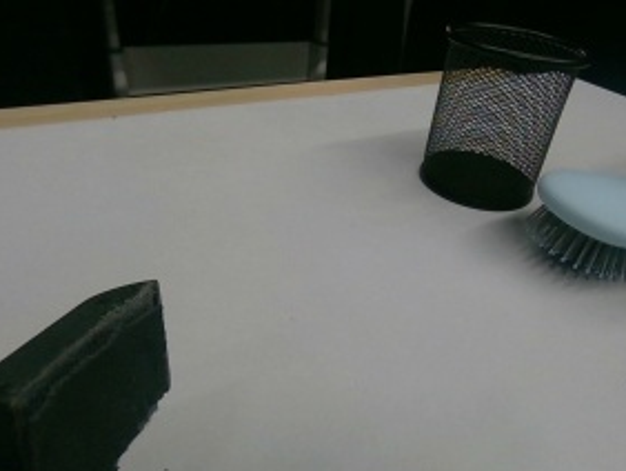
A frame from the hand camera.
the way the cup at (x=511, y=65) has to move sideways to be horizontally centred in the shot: left.
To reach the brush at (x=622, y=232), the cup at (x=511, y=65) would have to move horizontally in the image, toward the right.
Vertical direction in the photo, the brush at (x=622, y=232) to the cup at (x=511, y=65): up.
